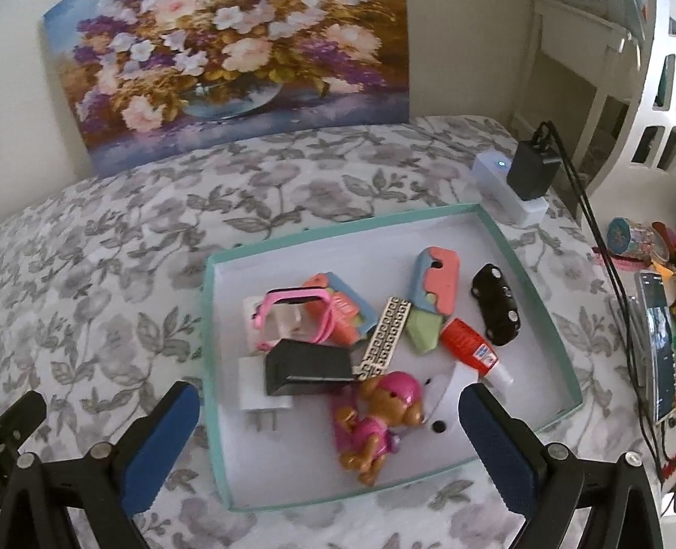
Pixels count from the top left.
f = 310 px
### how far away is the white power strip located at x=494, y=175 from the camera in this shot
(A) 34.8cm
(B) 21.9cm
(A)

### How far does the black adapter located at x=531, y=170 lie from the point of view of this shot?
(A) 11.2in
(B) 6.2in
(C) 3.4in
(A)

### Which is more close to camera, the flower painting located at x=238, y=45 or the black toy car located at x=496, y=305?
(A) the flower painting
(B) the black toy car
(B)

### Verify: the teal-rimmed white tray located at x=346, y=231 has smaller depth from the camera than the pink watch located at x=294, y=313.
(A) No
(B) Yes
(A)

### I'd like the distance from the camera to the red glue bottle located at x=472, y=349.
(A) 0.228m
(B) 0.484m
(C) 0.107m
(A)

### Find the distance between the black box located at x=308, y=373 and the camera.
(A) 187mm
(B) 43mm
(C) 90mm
(A)

